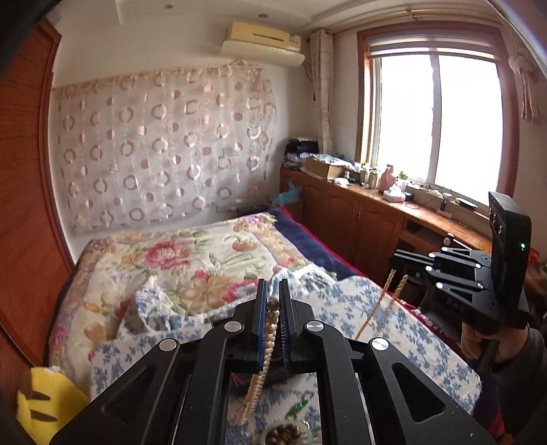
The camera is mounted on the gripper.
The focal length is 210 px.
How far does the camera sit from point (96, 213)?
(1) 0.5 metres (2) 0.8 metres (3) 1.5 metres (4) 0.3 metres
=> 3
Who's closer to the camera, the green trinket @ (300, 406) or point (326, 140)?
(1) point (326, 140) (2) the green trinket @ (300, 406)
=> 2
How far away from the viewer does point (401, 239) sit?
(1) 1.2 metres (2) 0.6 metres
=> 1
Give me the depth of point (130, 225).
(1) 0.4 metres (2) 1.7 metres (3) 0.6 metres (4) 1.0 metres
=> 2
Which has the larger depth value, point (243, 106) or point (177, 380)?
(1) point (243, 106) (2) point (177, 380)
=> 1
